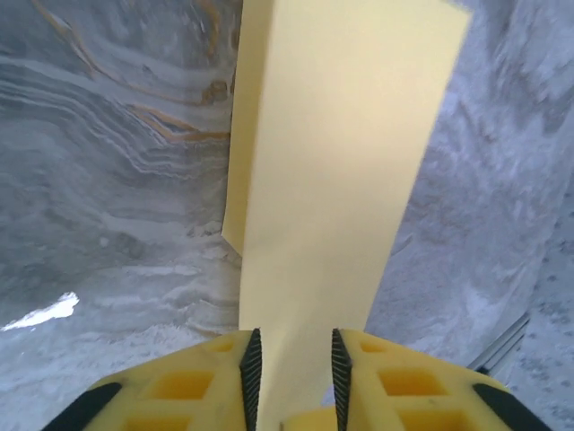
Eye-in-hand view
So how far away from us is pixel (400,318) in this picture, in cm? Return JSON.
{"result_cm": 25.8}
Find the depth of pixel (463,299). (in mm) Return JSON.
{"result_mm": 344}
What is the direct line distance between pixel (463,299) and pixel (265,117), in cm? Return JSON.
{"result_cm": 31.6}
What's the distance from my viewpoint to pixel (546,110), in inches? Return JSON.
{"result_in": 13.9}
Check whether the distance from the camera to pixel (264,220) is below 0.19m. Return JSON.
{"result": true}
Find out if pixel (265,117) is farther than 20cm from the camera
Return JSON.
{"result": false}
